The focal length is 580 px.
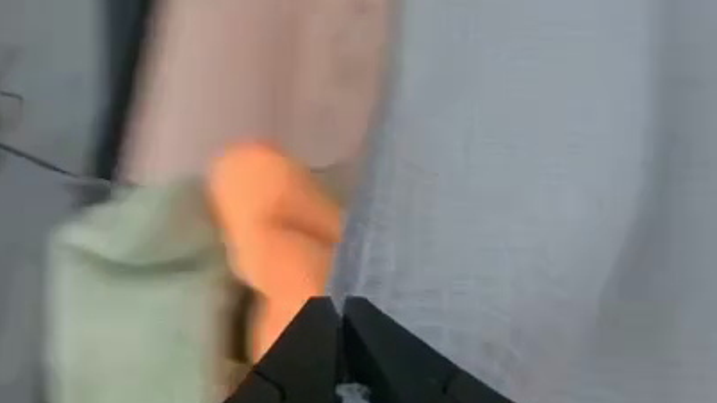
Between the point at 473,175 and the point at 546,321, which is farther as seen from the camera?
the point at 473,175

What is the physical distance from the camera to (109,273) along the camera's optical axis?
0.896 ft

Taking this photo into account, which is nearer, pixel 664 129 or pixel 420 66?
pixel 664 129

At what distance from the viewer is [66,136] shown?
1.903 m

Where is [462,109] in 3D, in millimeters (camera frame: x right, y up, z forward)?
(57, 51, 333)

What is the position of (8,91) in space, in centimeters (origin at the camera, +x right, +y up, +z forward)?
(-139.9, 44.2, 216.5)

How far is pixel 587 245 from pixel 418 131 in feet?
0.358

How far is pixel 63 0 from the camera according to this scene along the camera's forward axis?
7.112 feet

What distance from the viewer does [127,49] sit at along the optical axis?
46.8cm

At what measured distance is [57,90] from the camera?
2.009 meters

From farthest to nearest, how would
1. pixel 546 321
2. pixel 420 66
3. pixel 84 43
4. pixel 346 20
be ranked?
pixel 84 43 → pixel 346 20 → pixel 420 66 → pixel 546 321

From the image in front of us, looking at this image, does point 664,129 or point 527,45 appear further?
point 527,45

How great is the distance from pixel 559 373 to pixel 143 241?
0.203 m

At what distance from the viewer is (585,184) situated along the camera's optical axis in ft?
0.956

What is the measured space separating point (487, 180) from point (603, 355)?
0.100 metres

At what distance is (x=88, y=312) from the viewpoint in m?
0.265

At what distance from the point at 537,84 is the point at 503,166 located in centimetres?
4.8

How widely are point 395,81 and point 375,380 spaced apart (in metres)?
0.297

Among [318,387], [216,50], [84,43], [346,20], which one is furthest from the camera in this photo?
[84,43]

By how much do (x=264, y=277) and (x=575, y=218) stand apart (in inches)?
6.02

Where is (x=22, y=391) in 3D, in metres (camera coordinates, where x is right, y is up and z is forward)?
(-1.009, -0.571, 1.596)

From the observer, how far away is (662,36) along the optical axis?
30.2 centimetres

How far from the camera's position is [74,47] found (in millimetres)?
2046
